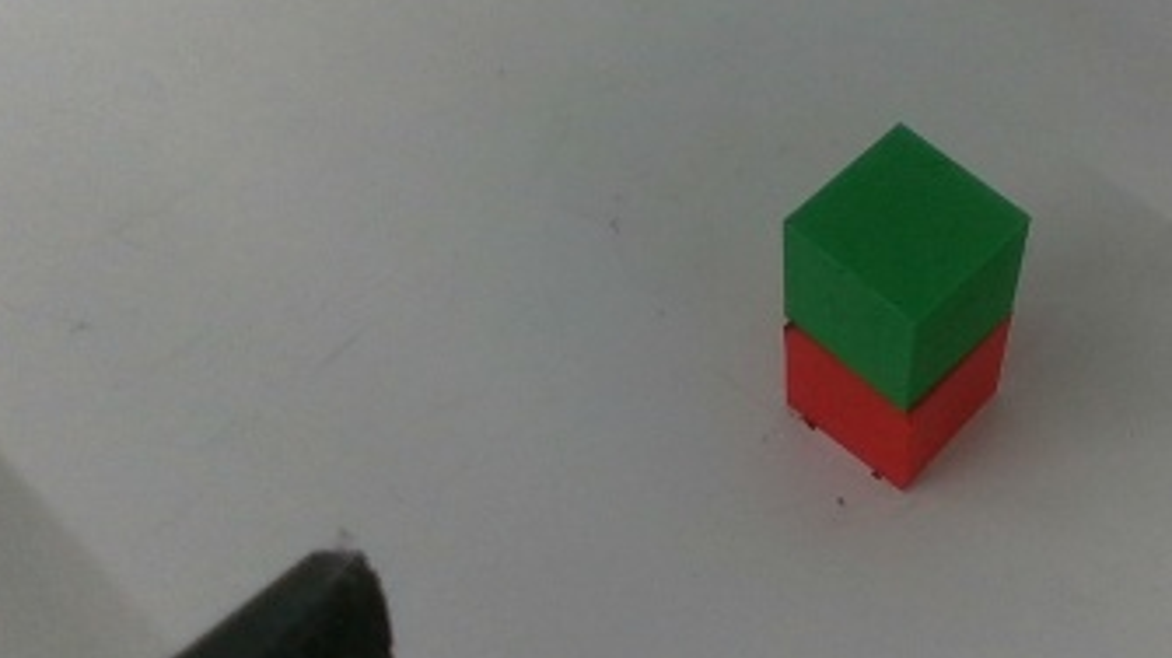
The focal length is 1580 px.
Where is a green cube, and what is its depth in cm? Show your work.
Location: (904, 243)
Edges: (823, 341), (981, 183)
Apparent span = sqrt((981 - 823)^2 + (341 - 183)^2) = 223 px
Actual span: about 6.6 cm
Distance from the camera = focal length * actual span / apparent span = 1580 * 6.6 / 223 = 46.8 cm
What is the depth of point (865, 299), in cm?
42.6
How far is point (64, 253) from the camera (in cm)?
55.5
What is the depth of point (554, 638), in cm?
48.2
